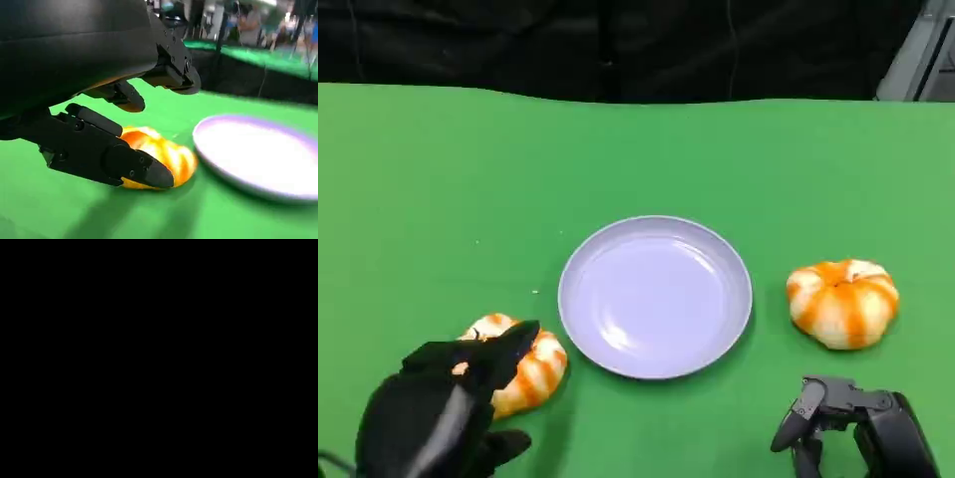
What's the distance from my viewpoint to the spot at (26,231)?
1: 4.6 centimeters 2: 15.1 centimeters 3: 8.3 centimeters
Answer: 2: 15.1 centimeters
Measure the straight-line distance from the spot at (26,231) to the spot at (258,142).
1: 51.8 centimeters 2: 84.5 centimeters 3: 31.8 centimeters 4: 137.6 centimeters
Answer: 3: 31.8 centimeters
Of the spot at (98,109) and the spot at (291,201), which is a longer way from the camera?
1: the spot at (98,109) 2: the spot at (291,201)
Answer: 1: the spot at (98,109)
